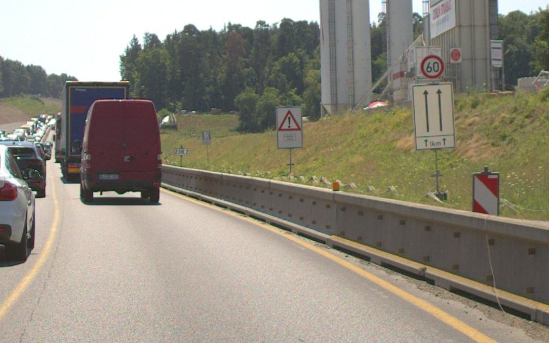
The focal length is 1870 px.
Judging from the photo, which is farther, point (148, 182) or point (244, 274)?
point (148, 182)

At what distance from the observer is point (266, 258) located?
24.1 metres

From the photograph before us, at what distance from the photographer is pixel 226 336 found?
14.4 m

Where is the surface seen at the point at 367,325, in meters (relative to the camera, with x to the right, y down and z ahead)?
(0.76, 1.26, 15.41)

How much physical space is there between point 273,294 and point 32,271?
159 inches

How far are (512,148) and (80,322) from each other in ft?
175

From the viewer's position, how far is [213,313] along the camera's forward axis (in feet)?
53.7

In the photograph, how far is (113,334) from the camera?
14.7 meters

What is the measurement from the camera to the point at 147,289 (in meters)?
19.2

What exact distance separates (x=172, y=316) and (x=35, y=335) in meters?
2.15

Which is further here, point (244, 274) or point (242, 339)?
point (244, 274)

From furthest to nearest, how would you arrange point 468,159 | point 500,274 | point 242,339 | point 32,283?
point 468,159, point 32,283, point 500,274, point 242,339

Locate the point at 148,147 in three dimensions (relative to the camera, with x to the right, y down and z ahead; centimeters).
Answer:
(-314, -60, 4656)

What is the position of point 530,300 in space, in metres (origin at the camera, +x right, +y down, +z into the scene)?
(2.21, 1.11, 16.17)

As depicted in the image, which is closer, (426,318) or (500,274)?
(426,318)

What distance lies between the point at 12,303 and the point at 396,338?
446cm

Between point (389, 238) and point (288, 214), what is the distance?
1078 cm

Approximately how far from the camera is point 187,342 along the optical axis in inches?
557

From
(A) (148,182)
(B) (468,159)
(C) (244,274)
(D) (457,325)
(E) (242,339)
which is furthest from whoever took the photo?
(B) (468,159)

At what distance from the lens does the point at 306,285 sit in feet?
64.5

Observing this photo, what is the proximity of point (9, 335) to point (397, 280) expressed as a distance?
6.60 metres

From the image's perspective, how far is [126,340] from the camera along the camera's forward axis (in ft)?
46.8

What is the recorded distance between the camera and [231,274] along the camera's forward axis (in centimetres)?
2093
